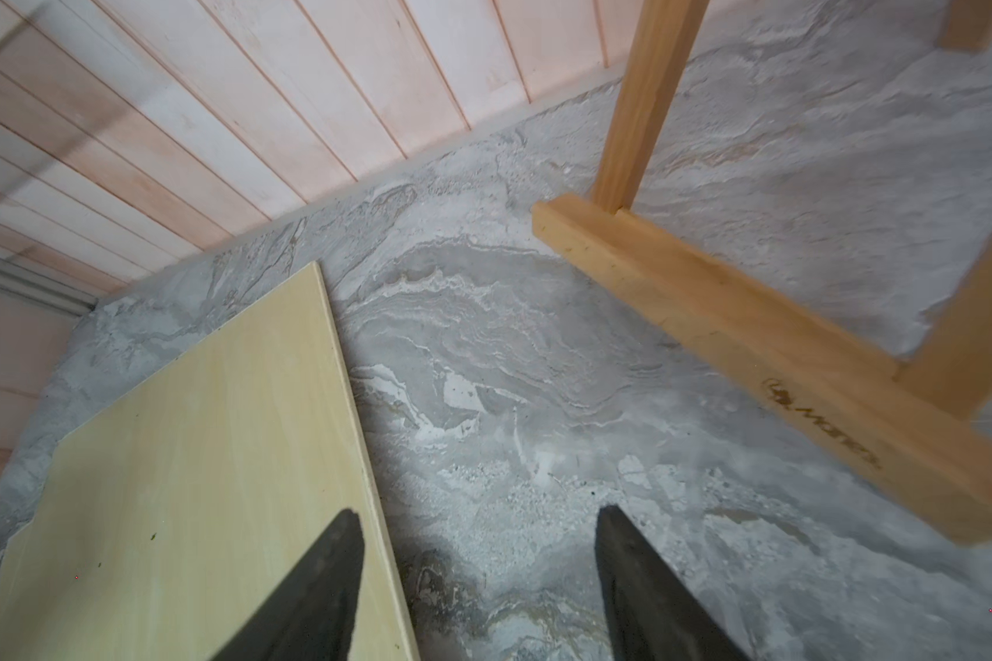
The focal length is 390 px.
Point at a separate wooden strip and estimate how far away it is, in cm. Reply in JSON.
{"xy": [812, 373], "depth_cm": 13.4}
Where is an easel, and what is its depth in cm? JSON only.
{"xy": [886, 412], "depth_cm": 12.4}
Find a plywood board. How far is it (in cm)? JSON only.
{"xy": [203, 480], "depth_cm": 28.9}
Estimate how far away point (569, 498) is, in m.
0.206
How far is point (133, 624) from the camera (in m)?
0.246
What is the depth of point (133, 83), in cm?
36.3
